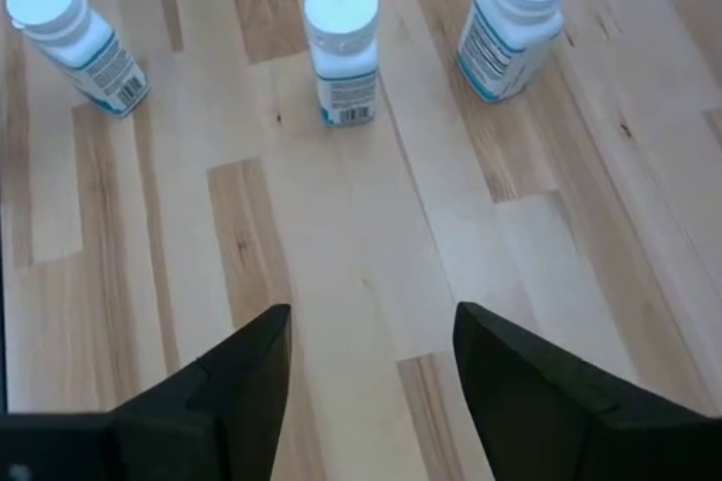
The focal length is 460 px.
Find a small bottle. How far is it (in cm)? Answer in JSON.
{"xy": [55, 18], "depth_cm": 24.4}
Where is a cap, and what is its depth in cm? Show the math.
Pixel: (352, 16)
Opposite edges: (306, 21), (376, 21)
Apparent size = 376 - 306 = 70 px
Physical size ≈ 3.6 cm
Distance from the camera = focal length * physical size / apparent size = 460 * 3.6 / 70 = 23.7 cm
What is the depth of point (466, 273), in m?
0.278
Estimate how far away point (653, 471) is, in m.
0.048
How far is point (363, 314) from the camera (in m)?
0.275
